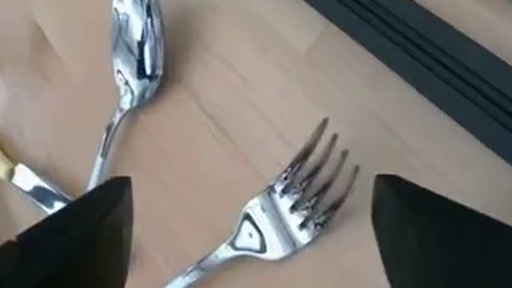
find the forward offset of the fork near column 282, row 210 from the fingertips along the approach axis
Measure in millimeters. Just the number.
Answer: 68
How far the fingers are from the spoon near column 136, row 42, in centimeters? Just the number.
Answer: 13.9
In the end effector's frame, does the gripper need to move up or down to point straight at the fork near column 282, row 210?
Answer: down
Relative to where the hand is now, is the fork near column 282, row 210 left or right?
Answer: right
